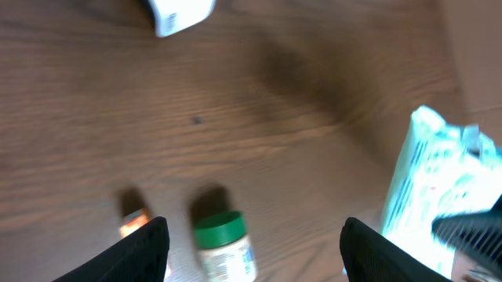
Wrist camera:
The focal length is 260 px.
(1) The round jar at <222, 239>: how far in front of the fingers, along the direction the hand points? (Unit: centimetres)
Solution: 14.7
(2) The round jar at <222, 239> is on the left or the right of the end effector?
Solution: left
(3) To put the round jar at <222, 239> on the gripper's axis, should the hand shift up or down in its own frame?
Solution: down
